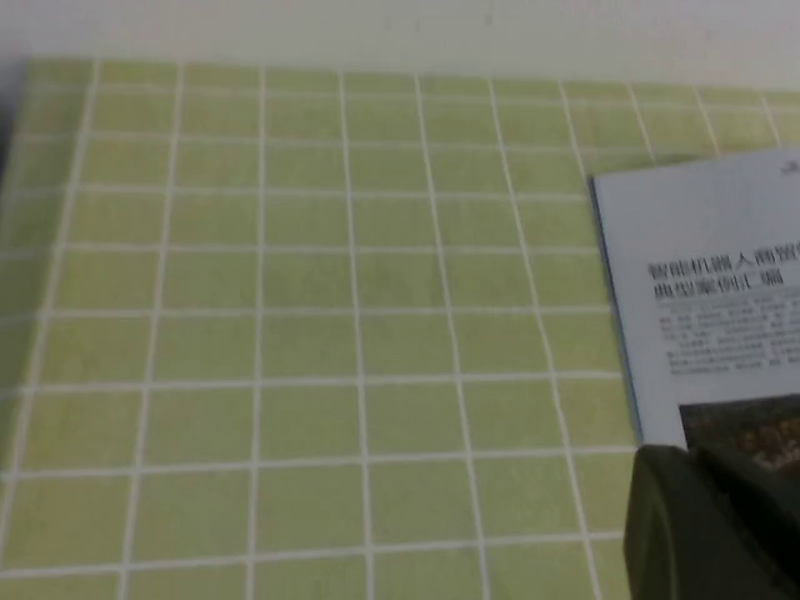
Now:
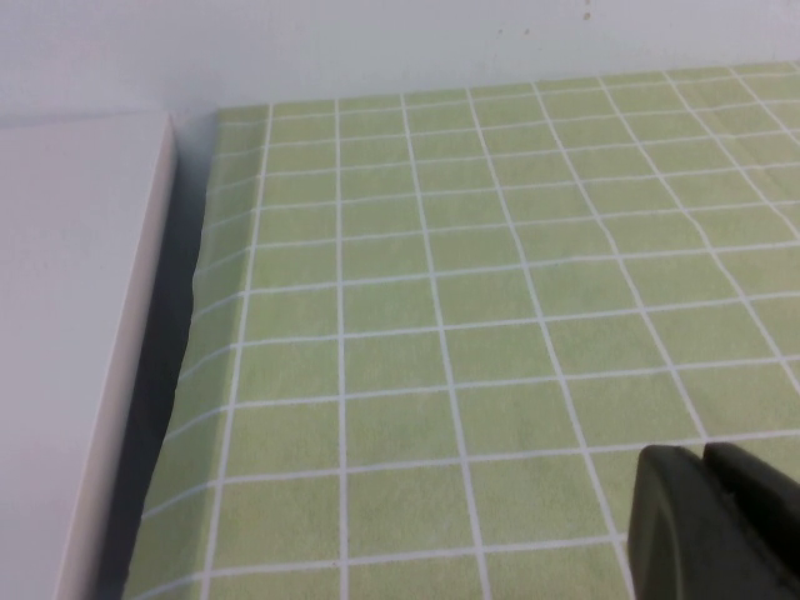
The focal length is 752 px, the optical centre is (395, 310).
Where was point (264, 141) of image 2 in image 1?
[82, 126]
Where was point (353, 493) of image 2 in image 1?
out of view
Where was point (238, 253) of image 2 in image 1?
[33, 325]
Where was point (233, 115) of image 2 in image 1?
[45, 68]
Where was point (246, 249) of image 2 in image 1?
[44, 320]
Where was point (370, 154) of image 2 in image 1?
[213, 171]
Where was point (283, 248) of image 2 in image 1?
[90, 323]
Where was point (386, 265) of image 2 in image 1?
[212, 366]
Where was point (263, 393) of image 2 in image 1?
[46, 563]
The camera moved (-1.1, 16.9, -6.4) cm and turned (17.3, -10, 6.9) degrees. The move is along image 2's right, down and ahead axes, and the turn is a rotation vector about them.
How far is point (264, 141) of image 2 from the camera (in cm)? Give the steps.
Same point in image 1: (82, 126)
Lens distortion: small
With the camera's turn undone = (82, 126) rotated by (-17.3, 10, -6.9) degrees = (227, 389)
Parallax in y = 389 - 141 = 248 px
Pixels from centre = 389 - 310 = 79 px
Depth = (focal length * move down - pixels from centre * move ahead) / parallax = (752 * 16.9 - 79 * (-6.4)) / 248 = (12708.8 - (-505.6)) / 248 = 13214.4 / 248 = 53.3 cm
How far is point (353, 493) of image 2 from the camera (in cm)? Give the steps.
Same point in image 1: out of view, so can't triangulate
Depth by eye: about 30.3 cm
